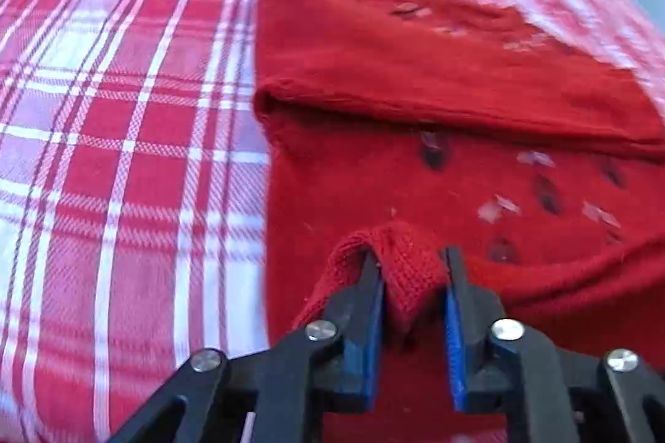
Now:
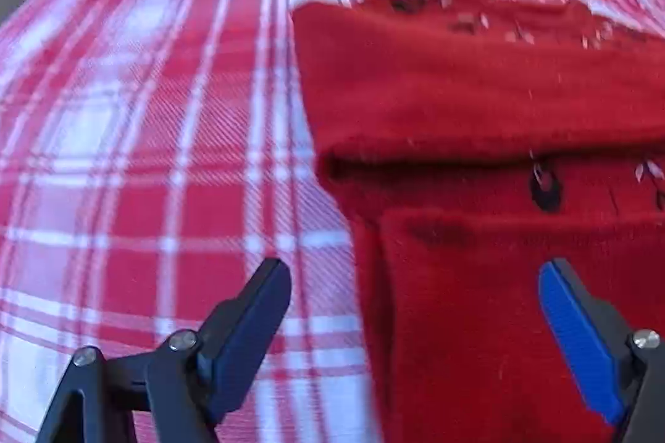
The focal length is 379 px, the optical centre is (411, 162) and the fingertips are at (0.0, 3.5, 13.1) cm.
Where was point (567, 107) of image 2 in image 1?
[471, 92]
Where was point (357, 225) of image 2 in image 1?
[277, 150]
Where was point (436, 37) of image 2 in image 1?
[373, 17]
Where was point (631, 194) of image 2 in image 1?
[514, 175]
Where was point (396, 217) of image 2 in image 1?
[307, 149]
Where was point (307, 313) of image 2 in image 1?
[226, 210]
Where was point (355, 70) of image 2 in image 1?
[299, 33]
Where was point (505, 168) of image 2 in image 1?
[404, 130]
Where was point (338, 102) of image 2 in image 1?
[279, 55]
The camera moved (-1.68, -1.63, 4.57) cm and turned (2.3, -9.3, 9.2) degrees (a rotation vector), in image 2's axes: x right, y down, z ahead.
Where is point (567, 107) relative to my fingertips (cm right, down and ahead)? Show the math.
Same point in image 1: (471, 92)
Lens distortion: too large to triangulate
Depth by eye ≈ 21.2 cm
Right of the camera ≈ 9.3 cm
Down from the camera ≈ -3.3 cm
Offset = (right, down, depth) − fingertips = (9.3, -3.3, 21.2) − (0.0, 3.5, 13.1) = (9.3, -6.8, 8.1) cm
Would closing now pinch that exact spot? no
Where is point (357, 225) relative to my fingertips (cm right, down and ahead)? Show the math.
Same point in image 1: (277, 150)
Lens distortion: small
With the camera's turn undone = (277, 150) rotated by (-2.3, 9.3, -9.2) degrees = (344, 181)
Shift in y = 181 − 225 = -44 px
Pixels from centre = 181 − 162 = 19 px
Depth = (focal length × move down − pixels from centre × move ahead) ÷ shift = (379 × (-1.63) − 19 × 4.57) ÷ (-44) = (-617.77 − 86.83) ÷ (-44) = -704.6 ÷ (-44) = 16.0 cm
Right of the camera = (x − centre x) × depth ÷ focal length = (357 − 411) × 16.0 ÷ 379 = -2.3 cm
Down from the camera = (y − centre y) × depth ÷ focal length = (225 − 162) × 16.0 ÷ 379 = 2.7 cm
Offset = (right, down, depth) − fingertips = (-2.3, 2.7, 16.0) − (0.0, 3.5, 13.1) = (-2.3, -0.8, 2.9) cm
Would closing now pinch that exact spot? no
